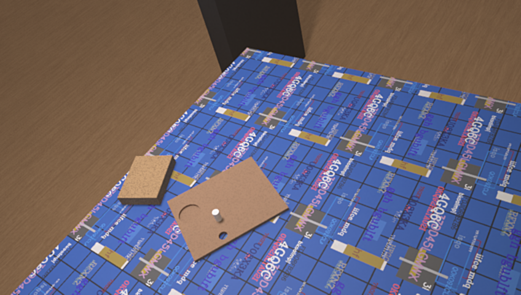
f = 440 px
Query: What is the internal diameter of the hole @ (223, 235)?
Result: 0.7 inches
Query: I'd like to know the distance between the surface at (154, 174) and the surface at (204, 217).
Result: 7.0 inches
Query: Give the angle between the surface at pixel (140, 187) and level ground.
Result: 0 deg
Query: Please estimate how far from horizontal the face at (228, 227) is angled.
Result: 0 deg
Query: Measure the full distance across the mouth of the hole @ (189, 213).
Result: 1.9 inches
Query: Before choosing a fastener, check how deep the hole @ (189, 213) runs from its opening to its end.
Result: 0.2 inches
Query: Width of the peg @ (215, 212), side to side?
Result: 0.6 inches
